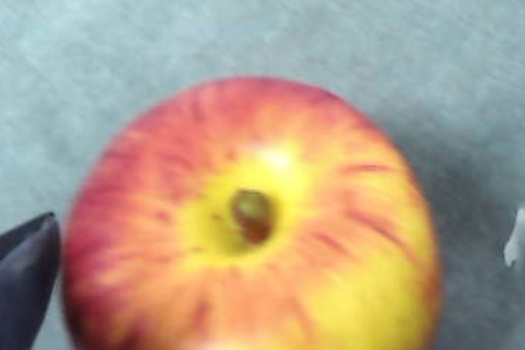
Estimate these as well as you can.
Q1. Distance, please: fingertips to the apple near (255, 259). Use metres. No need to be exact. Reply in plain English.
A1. Around 0.03 m, I'd say.

